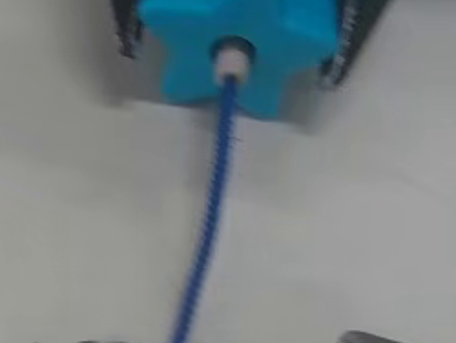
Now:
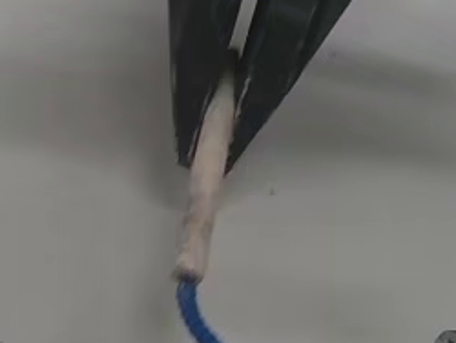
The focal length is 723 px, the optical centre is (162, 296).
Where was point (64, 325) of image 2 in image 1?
[109, 135]
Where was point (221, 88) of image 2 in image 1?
moved
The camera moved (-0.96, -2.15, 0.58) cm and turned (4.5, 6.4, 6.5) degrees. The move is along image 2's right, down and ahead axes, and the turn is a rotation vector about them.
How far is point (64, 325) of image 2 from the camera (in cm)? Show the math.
In image 1: (109, 135)
Lens distortion: small
Without the rotation = (109, 135) rotated by (-4.5, -6.4, -6.5) degrees = (13, 203)
Parallax in y = 203 - 325 = -122 px
Pixels from centre = 203 - 296 = -93 px
Depth = (focal length * move down - pixels from centre * move ahead) / parallax = (723 * (-2.15) - (-93) * 0.58) / (-122) = (-1554.45 - (-53.94)) / (-122) = -1500.51 / (-122) = 12.3 cm
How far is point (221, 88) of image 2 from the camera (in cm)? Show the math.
In image 1: it moved, so can't triangulate
Depth ≈ 11.9 cm
